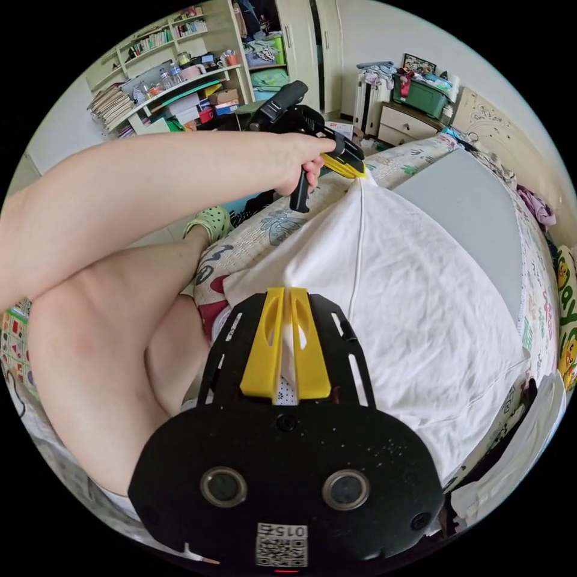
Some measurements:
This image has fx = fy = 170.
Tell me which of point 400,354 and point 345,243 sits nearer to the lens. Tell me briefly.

It's point 400,354.

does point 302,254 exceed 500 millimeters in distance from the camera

no

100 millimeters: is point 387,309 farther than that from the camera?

yes

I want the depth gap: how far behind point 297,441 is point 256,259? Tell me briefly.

About 264 millimeters further away.

